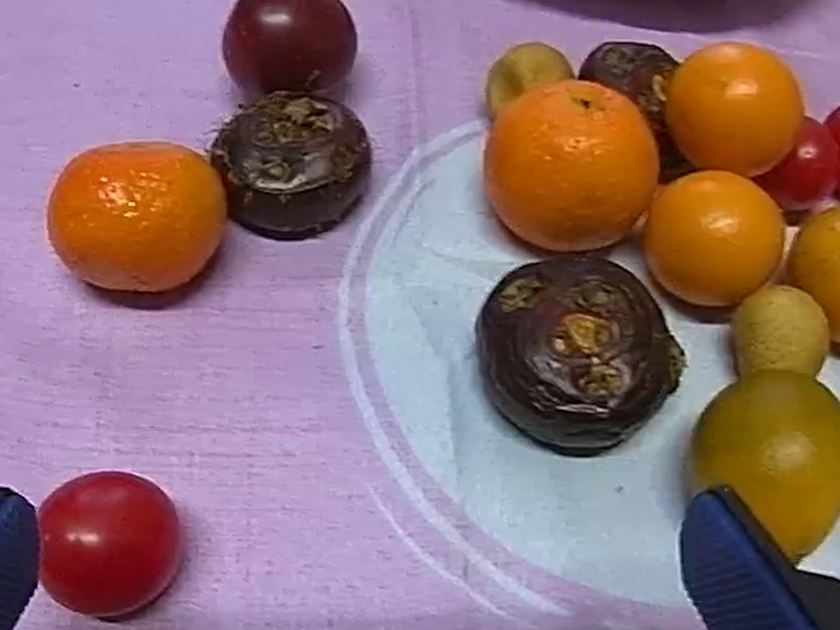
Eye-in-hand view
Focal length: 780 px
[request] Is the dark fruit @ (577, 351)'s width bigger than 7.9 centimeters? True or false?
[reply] false
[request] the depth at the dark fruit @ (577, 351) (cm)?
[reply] Depth: 15.8 centimeters.
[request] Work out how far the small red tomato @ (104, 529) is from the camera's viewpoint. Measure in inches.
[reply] Close to 5.2 inches.
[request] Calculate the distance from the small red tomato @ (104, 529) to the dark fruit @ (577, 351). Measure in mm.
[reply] About 100 millimeters apart.
